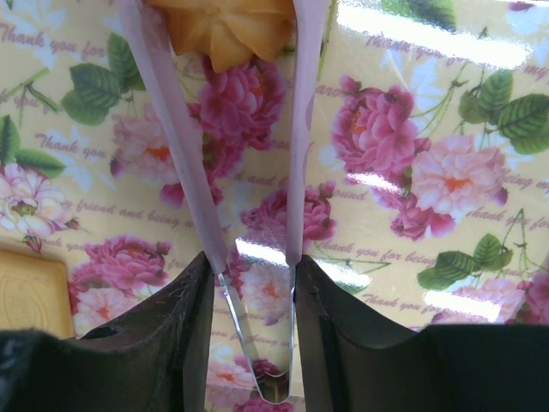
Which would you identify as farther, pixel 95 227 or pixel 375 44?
pixel 95 227

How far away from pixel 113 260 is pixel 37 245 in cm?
3.3

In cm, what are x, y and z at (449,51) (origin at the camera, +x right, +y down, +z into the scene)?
(5.4, -4.8, 11.4)

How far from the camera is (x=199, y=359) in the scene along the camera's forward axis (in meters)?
0.11

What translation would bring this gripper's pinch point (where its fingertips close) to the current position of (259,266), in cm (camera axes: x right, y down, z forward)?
(0.0, 0.4, 0.5)

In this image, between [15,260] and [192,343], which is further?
[15,260]

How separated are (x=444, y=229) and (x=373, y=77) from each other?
0.214 feet

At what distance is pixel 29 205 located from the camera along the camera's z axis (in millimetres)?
145

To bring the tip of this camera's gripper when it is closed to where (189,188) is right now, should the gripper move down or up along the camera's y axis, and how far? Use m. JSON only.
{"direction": "up", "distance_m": 0.028}

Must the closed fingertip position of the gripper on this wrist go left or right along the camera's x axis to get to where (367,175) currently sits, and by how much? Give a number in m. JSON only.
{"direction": "right", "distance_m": 0.040}

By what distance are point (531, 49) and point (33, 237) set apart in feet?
0.63

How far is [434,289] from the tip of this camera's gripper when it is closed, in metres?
0.08

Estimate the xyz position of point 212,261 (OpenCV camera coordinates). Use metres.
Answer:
(-0.025, 0.022, 0.146)

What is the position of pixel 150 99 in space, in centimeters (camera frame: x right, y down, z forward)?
(-4.2, -3.6, 12.4)

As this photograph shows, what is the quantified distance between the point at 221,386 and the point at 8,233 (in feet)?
0.41

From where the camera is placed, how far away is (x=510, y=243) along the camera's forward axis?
5.72 inches

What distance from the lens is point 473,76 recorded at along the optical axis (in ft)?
0.39

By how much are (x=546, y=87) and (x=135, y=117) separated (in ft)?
0.44

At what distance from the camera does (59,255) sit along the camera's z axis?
156 millimetres

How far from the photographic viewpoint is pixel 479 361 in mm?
33

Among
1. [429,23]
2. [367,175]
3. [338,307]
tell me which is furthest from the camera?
[367,175]

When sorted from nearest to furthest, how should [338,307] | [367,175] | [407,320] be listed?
[338,307]
[367,175]
[407,320]

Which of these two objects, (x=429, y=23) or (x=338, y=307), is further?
(x=429, y=23)

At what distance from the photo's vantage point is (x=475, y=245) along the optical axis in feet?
0.48

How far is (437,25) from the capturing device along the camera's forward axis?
111 millimetres

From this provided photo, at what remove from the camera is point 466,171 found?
0.432ft

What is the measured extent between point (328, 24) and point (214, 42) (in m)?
0.04
